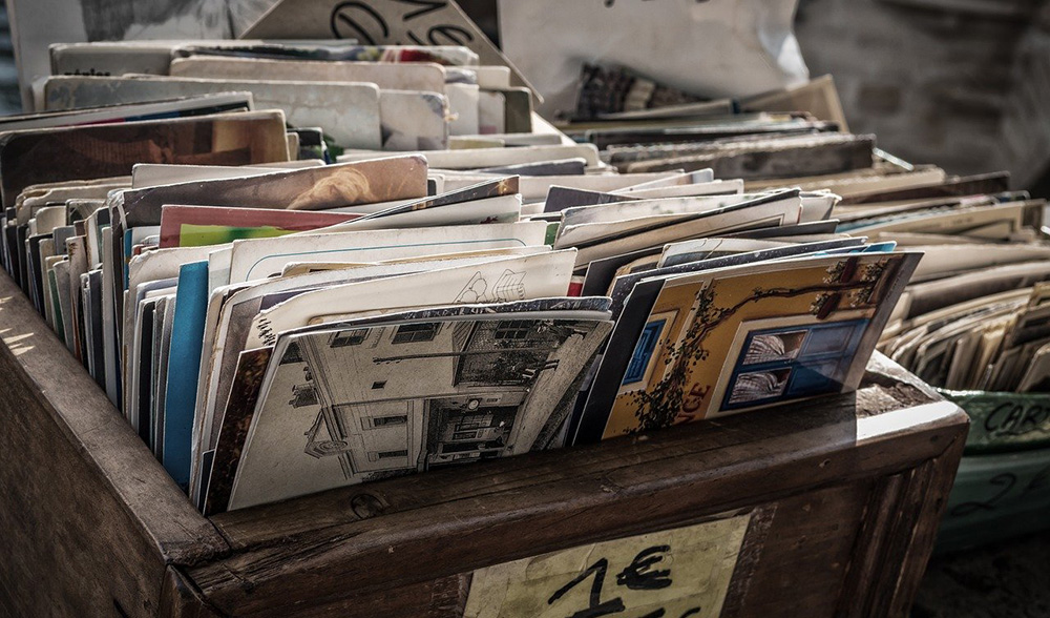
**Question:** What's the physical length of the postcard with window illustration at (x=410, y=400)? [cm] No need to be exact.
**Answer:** That's around 14 cm.

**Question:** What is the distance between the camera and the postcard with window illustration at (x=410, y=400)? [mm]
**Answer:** About 620 mm.

